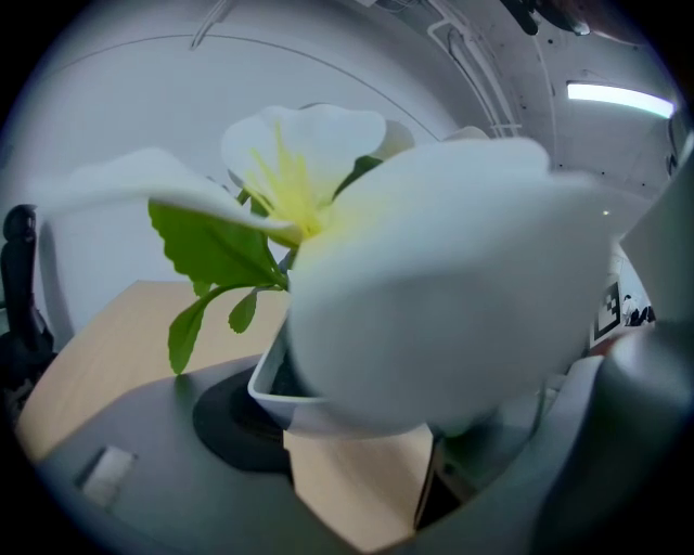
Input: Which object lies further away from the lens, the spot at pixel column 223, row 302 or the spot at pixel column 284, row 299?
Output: spot at pixel column 284, row 299
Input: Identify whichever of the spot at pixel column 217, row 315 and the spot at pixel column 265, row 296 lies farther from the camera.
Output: spot at pixel column 265, row 296
